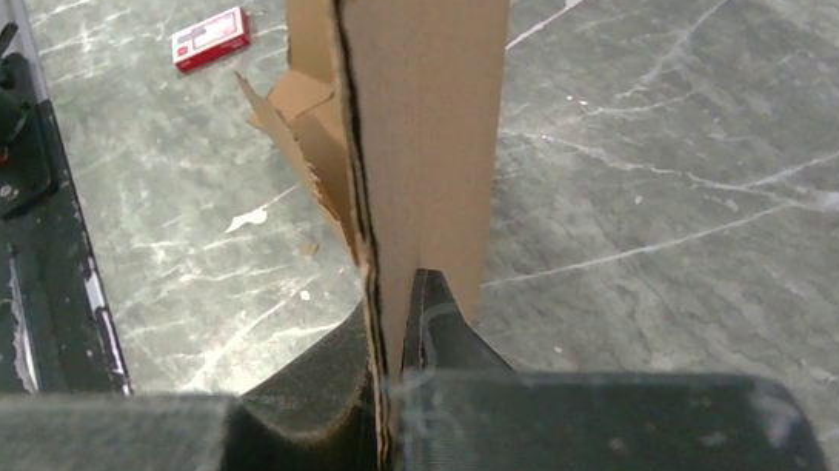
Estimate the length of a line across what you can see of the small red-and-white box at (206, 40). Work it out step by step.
Physical size ≈ 7.6 cm
Edges: (172, 56), (249, 22)
Size in the image = √((249 − 172)² + (56 − 22)²) = 84 px
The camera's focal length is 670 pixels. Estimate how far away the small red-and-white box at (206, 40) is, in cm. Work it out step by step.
Distance from the camera = focal length × physical size / size in the image = 670 × 7.6 / 84 = 60.6 cm
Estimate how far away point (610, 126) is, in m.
0.449
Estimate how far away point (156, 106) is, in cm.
57.9
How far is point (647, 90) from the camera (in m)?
0.455
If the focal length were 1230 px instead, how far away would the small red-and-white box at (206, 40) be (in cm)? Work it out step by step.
Distance from the camera = focal length × physical size / size in the image = 1230 × 7.6 / 84 = 111.3 cm
